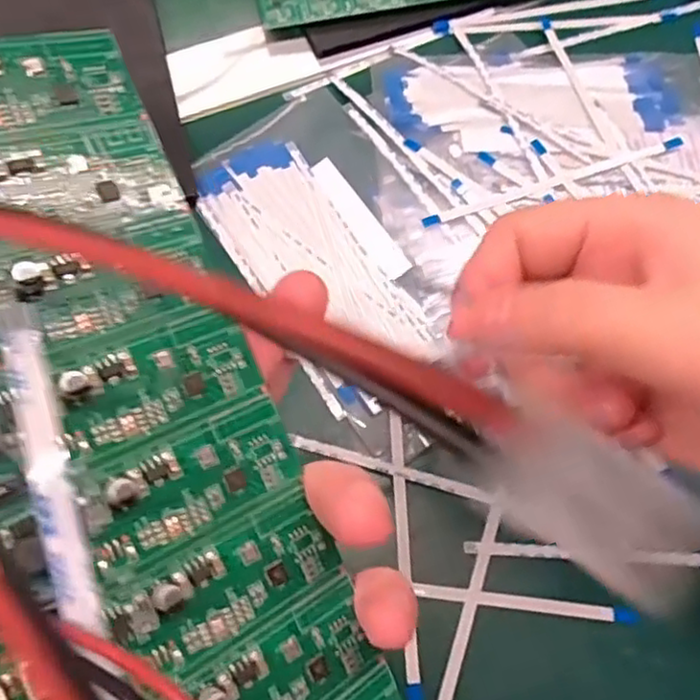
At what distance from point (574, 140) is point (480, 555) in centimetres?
18.1

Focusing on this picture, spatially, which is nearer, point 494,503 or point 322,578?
point 322,578

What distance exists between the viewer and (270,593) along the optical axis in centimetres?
14.0

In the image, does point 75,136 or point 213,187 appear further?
point 213,187

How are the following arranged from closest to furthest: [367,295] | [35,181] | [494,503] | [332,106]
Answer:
[35,181]
[494,503]
[367,295]
[332,106]

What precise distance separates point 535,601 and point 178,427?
157mm

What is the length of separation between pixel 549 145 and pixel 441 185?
2.05 inches

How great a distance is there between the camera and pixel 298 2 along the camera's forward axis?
1.069 feet

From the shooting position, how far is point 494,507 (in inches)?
9.61

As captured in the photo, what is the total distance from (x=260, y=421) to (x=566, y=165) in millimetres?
202

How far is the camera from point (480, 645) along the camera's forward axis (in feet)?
0.753

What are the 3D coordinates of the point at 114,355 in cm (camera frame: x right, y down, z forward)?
(-4.7, 0.1, 13.4)

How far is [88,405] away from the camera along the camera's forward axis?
5.11 inches

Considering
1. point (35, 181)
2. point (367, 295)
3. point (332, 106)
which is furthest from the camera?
point (332, 106)

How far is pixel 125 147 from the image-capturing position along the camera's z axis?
14.5cm

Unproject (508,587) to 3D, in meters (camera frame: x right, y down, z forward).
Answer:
(0.056, 0.084, 0.236)

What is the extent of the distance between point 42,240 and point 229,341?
0.042m

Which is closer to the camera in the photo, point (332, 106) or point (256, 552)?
point (256, 552)

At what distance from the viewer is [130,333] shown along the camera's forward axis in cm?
13.7

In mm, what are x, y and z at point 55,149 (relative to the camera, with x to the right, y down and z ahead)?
(-60, -41, 137)

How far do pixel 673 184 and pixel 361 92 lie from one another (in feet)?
0.471

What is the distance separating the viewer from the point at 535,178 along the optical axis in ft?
0.934

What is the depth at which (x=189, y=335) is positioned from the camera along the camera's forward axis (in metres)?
0.143
